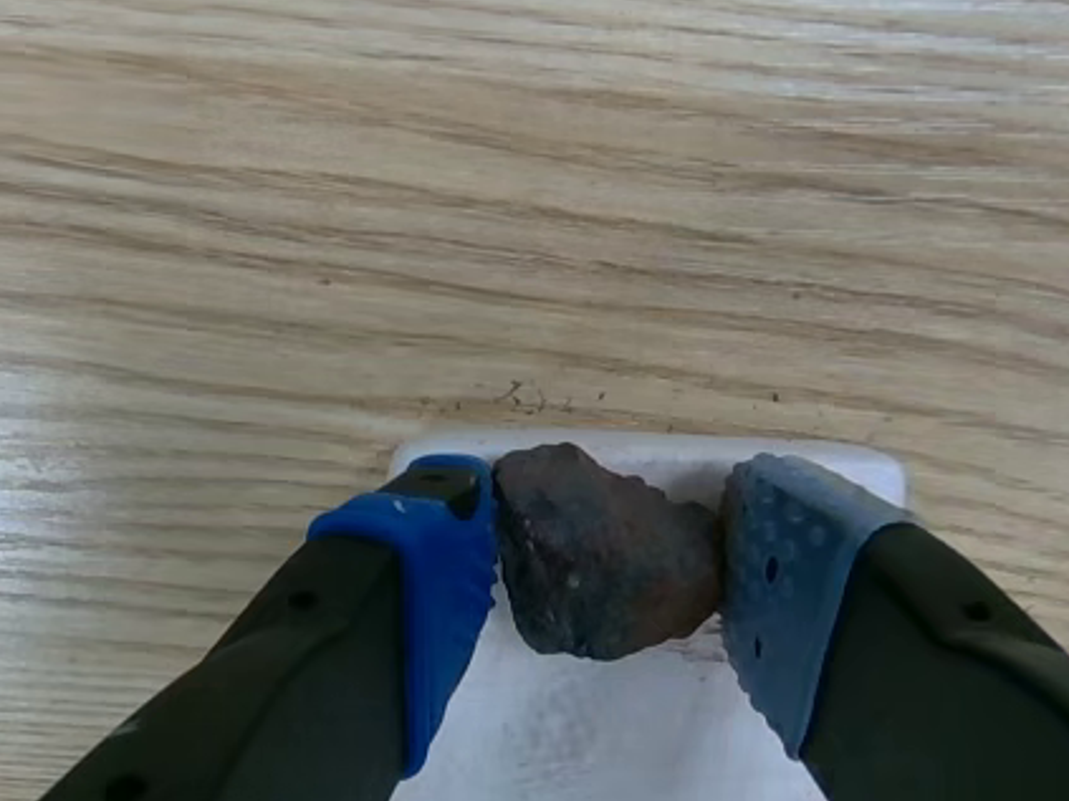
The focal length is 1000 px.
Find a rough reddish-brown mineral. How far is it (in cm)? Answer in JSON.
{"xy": [615, 567], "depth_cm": 12.6}
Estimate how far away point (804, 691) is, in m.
0.116
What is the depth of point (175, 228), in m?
0.113
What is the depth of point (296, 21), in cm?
10.5
